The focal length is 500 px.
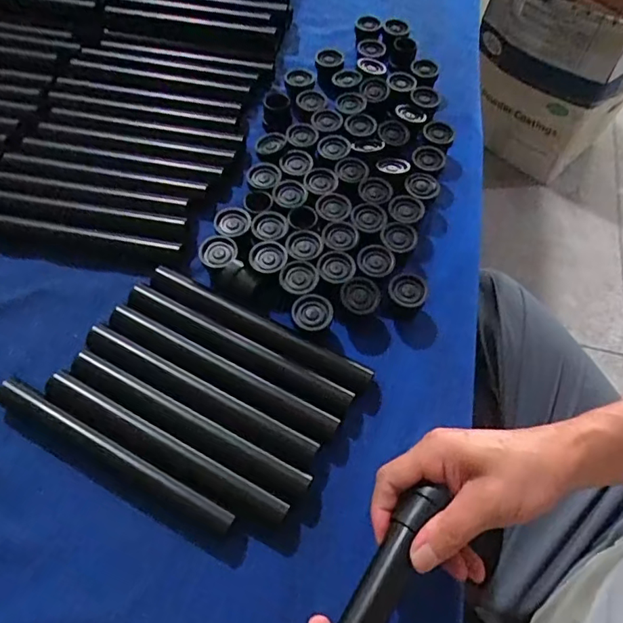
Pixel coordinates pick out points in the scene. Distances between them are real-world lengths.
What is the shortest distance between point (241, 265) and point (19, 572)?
0.290 metres

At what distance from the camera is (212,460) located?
1.264ft

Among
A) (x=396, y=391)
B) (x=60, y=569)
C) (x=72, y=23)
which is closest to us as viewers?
(x=60, y=569)

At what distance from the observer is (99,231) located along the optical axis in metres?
0.485

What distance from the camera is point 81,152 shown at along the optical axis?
53.1cm

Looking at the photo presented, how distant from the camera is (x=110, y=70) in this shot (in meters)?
0.592

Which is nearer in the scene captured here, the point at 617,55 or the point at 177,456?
the point at 177,456

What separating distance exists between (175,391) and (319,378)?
120 mm

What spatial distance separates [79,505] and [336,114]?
17.71 inches

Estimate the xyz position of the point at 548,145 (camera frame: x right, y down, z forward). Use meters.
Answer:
(0.645, -0.453, 1.362)

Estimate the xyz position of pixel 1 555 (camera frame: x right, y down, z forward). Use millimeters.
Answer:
(-225, 177, 363)

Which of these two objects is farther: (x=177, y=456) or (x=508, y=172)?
(x=508, y=172)

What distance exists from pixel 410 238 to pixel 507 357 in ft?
0.730

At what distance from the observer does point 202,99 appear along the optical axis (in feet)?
1.880

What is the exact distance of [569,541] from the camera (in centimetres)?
45.0

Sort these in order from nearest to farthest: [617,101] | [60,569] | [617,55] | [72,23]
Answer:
[60,569] < [72,23] < [617,55] < [617,101]

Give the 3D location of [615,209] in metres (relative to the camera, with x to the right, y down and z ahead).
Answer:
(0.861, -0.288, 1.413)

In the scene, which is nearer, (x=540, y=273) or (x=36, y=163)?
(x=36, y=163)

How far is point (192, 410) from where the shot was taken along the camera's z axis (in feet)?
1.327

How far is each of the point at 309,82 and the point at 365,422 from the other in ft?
1.262

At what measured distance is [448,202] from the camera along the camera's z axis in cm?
53.6

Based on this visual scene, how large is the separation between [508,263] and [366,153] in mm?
918

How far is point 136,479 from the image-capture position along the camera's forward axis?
1.254 feet
